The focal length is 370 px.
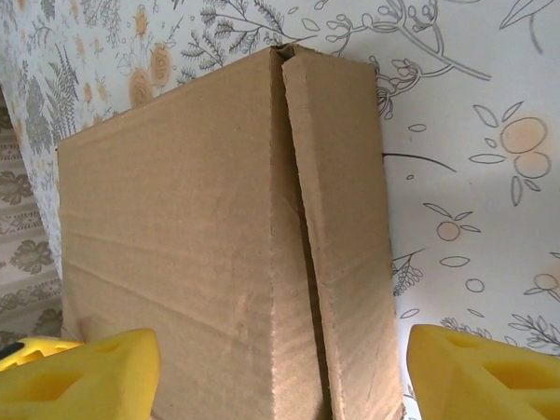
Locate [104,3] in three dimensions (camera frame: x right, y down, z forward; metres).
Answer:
(-0.146, -0.172, 0.297)

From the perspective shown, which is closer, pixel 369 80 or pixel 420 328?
pixel 420 328

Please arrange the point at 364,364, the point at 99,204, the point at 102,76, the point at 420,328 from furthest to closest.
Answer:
1. the point at 102,76
2. the point at 99,204
3. the point at 364,364
4. the point at 420,328

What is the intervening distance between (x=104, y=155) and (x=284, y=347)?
16.8 centimetres

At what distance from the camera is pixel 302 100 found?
0.112m

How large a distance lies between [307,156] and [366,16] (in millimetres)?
72

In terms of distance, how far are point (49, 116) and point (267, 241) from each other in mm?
491

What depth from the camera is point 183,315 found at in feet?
0.529

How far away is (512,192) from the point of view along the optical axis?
4.79 inches

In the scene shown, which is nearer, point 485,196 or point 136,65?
point 485,196

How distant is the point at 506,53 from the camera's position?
0.374ft

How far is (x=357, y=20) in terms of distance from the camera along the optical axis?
0.147m

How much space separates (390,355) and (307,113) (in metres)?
0.112

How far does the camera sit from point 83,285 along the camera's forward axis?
0.270 m

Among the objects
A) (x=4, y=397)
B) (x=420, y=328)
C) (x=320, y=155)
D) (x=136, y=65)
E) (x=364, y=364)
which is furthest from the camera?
(x=136, y=65)

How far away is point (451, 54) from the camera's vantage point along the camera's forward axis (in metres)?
0.125

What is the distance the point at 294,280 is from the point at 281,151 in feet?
0.141

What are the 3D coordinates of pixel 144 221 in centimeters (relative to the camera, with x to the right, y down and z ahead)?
(-6.9, 0.6, 18.5)

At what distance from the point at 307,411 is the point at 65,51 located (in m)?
0.428

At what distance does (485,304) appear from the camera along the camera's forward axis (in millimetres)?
136

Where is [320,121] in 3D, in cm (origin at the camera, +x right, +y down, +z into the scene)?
(1.3, -2.9, 11.7)

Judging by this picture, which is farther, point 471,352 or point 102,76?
point 102,76

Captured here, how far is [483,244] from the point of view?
13.2 centimetres
